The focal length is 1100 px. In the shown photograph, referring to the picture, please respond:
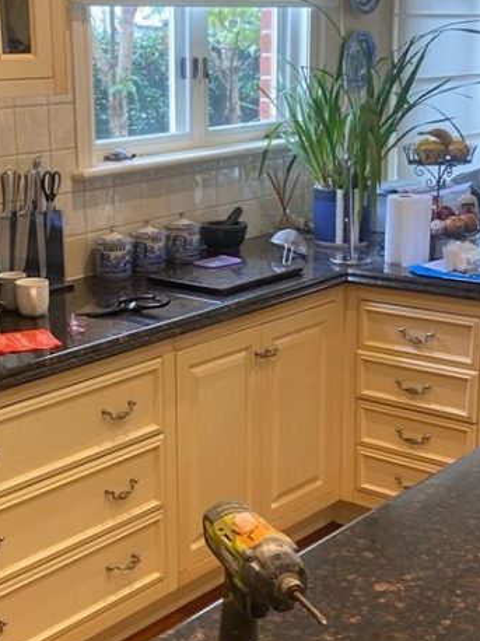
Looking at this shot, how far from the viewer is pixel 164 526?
2887 millimetres

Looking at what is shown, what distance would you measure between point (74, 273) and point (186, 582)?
95 cm

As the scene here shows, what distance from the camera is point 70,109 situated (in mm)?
3126

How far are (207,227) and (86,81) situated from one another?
0.61m

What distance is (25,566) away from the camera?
2490 mm

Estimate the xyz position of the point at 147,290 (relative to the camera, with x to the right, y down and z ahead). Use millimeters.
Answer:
(-262, -84, 3093)

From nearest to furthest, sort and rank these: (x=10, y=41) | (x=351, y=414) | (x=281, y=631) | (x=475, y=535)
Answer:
(x=281, y=631) → (x=475, y=535) → (x=10, y=41) → (x=351, y=414)

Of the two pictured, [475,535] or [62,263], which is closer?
[475,535]

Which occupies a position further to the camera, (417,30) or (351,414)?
(417,30)

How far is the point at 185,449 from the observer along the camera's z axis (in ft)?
9.53

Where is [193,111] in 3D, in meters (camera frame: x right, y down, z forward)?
(-0.15, -0.69, 3.64)

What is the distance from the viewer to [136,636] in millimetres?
2993

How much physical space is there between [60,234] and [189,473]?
75cm

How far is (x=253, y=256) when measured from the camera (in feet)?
11.6

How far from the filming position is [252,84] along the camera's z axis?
3.90 meters

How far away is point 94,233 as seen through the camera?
3.28 metres

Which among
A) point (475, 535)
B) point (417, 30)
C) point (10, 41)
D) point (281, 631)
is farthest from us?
point (417, 30)

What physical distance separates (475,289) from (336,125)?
0.77m

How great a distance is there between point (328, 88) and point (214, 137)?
0.43 meters

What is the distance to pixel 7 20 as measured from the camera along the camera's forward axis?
2.58m

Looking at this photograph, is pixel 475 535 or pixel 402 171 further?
pixel 402 171

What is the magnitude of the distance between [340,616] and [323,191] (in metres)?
2.52

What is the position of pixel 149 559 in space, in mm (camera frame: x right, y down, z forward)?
(-239, 627, 2857)
